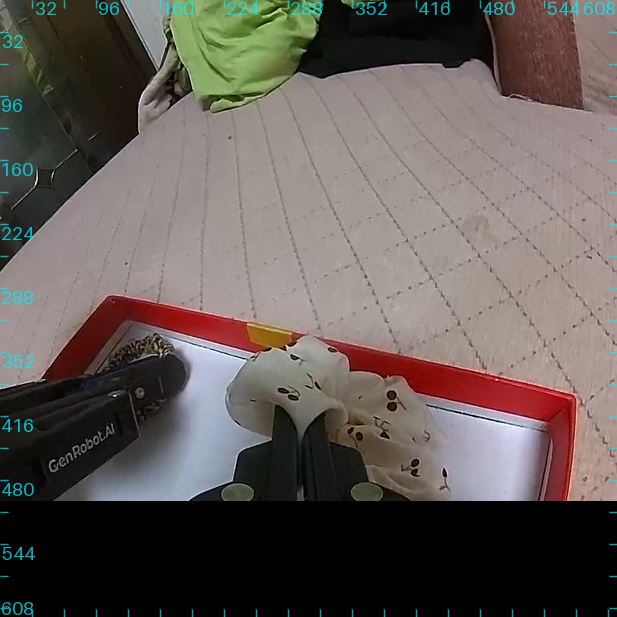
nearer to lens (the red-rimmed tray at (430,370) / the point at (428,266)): The red-rimmed tray at (430,370)
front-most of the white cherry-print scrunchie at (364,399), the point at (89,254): The white cherry-print scrunchie at (364,399)
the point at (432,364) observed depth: 6 inches
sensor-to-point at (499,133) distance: 13 inches
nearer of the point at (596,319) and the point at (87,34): The point at (596,319)
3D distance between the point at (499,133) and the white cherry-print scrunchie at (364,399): 11 inches
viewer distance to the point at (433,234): 10 inches
